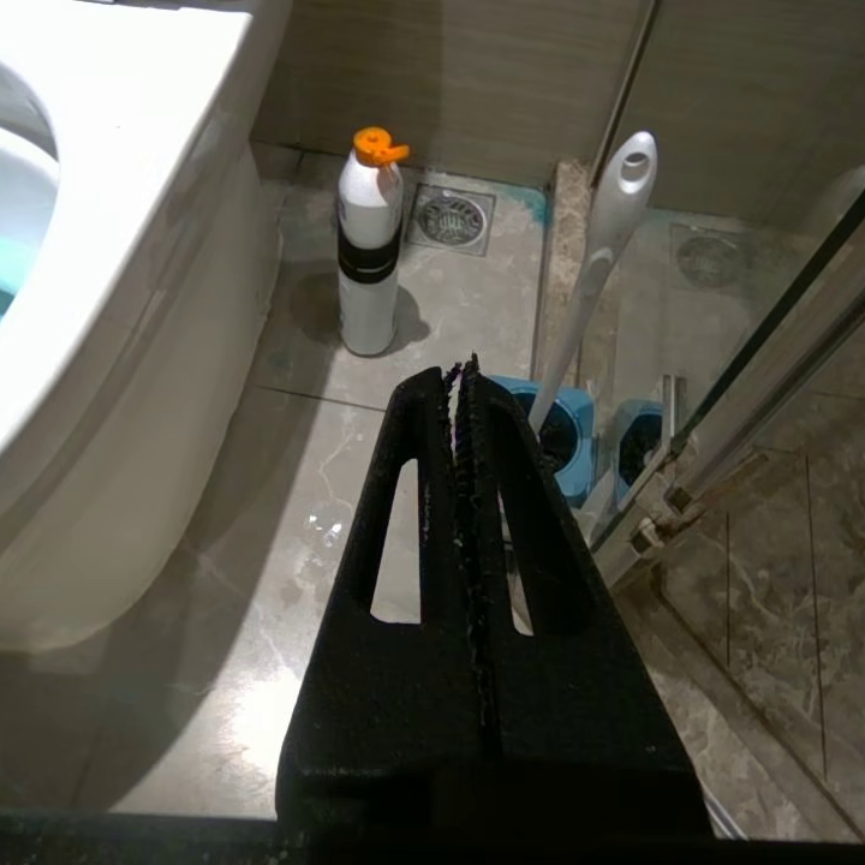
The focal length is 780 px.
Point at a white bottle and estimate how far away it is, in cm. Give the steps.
Location: (373, 176)
Opposite edges: (337, 238), (399, 243)
Size in the image = √((399 − 337)² + (243 − 238)²) = 62 px
True size ≈ 5.6 cm
Depth = focal length × true size / size in the image = 780 × 5.6 / 62 = 70.5 cm
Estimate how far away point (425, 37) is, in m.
0.837
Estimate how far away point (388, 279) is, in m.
0.756
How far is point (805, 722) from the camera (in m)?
0.681
